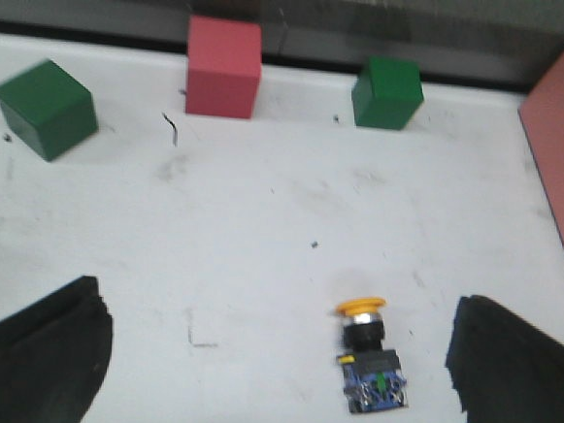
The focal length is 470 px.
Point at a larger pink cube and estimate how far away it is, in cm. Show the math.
Pixel: (223, 46)
Opposite edges: (222, 116), (226, 20)
Span in pixels = √((226 − 222)² + (116 − 20)²) = 96 px
Physical span ≈ 7.8 cm
Depth = focal length × physical span / span in pixels = 470 × 7.8 / 96 = 38.2 cm
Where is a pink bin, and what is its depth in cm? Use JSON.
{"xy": [561, 111], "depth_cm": 44.6}
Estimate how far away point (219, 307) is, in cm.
34.6
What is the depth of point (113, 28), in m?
0.42
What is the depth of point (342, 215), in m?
0.41
